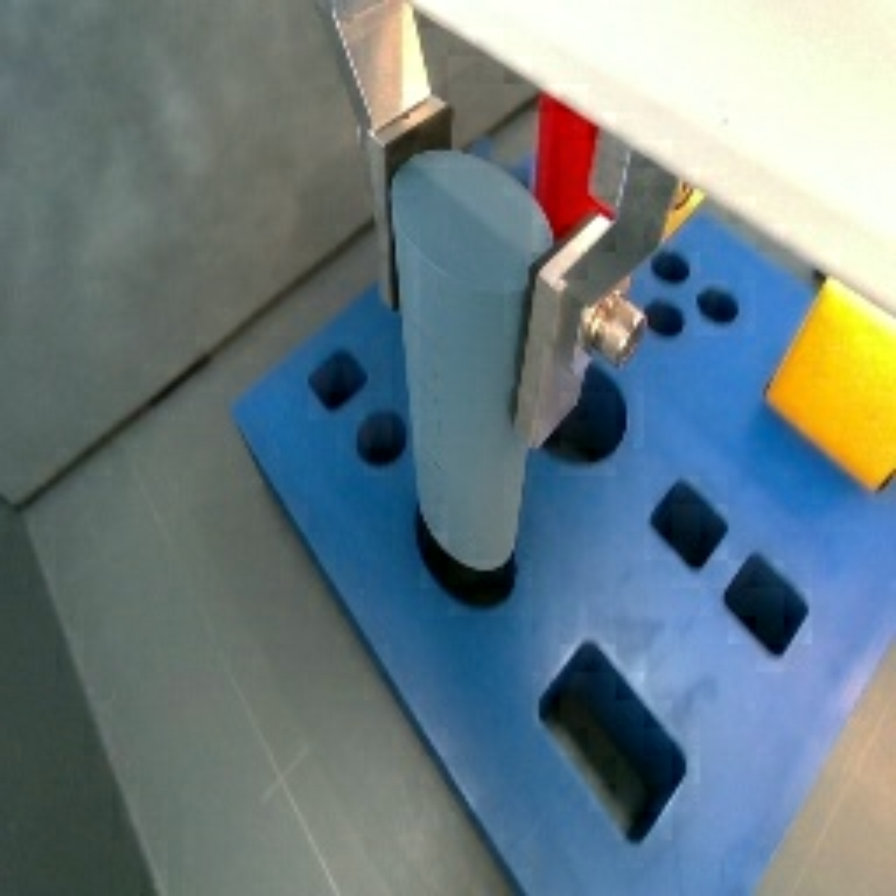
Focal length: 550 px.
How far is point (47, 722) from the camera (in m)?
0.218
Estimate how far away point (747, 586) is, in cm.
21.4
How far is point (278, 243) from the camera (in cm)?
33.3
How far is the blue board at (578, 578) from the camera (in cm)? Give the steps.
Real size ≈ 17.6 cm
Edges: (396, 688), (804, 443)
Size in the image = √((804 - 396)² + (688 - 443)²) = 476 px
Distance from the camera = focal length · real size / size in the image = 550 · 17.6 / 476 = 20.3 cm
